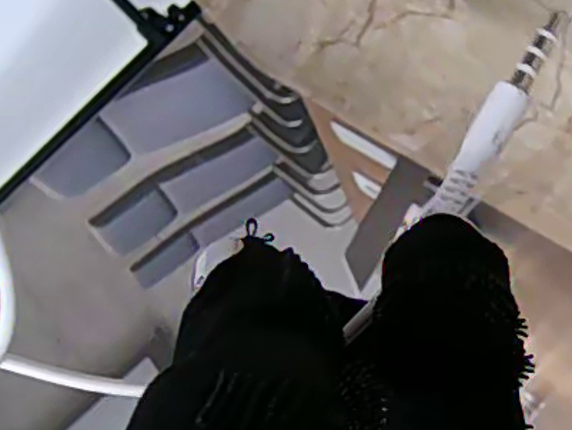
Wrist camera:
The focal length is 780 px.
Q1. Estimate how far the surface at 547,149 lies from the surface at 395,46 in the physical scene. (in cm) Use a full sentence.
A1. Measured in 3D, the distance from the surface at 395,46 to the surface at 547,149 is 12.5 cm.

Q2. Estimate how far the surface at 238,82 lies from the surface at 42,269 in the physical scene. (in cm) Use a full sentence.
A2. Measured in 3D, the distance from the surface at 42,269 to the surface at 238,82 is 31.0 cm.

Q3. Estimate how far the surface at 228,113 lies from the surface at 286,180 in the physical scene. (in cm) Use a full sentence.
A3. Measured in 3D, the distance from the surface at 286,180 to the surface at 228,113 is 13.8 cm.

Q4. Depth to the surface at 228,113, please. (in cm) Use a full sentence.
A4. Relative to the camera, the surface at 228,113 sits at a depth of 98.0 cm.

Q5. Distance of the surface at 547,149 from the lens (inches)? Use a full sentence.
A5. The estimated depth of the surface at 547,149 from the camera is 17.0 in.

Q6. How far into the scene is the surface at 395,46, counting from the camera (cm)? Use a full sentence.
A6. The distance between the lens and the surface at 395,46 is 50.3 cm.

